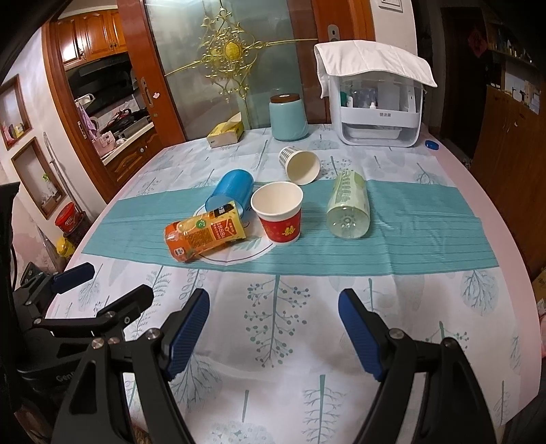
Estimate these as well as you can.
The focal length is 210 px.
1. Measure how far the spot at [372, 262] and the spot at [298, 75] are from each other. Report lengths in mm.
671mm
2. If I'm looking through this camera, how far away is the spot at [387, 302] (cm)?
22.4cm
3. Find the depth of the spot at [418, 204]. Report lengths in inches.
12.7in
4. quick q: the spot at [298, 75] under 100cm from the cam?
yep
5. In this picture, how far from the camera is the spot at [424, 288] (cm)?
22.2cm
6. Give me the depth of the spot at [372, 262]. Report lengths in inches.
10.5in
